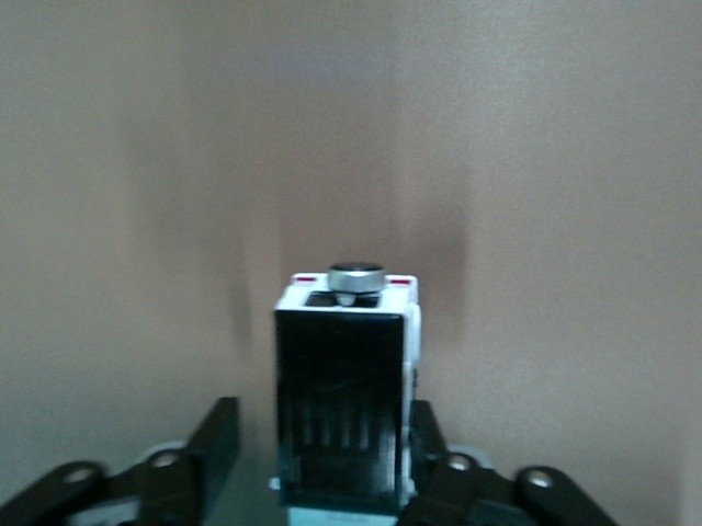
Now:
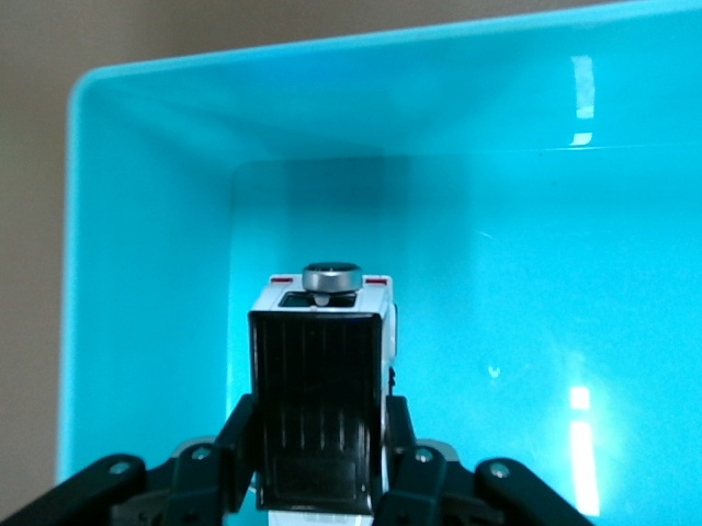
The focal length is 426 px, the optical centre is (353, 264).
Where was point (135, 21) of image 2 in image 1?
out of view
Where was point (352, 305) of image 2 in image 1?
moved
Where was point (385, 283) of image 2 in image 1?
moved
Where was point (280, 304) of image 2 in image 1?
moved
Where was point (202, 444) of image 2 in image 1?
on the gripper
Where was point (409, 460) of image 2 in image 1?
on the gripper
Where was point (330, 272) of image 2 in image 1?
moved
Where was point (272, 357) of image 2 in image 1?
moved
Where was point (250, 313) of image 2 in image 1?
moved
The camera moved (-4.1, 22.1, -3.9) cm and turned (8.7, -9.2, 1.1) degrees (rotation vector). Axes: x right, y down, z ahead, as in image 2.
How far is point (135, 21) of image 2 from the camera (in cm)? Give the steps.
Match in image 1: out of view, so can't triangulate
Estimated depth: about 28.1 cm
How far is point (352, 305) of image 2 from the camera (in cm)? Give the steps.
Match in image 1: it moved, so can't triangulate
Estimated depth: about 14.2 cm
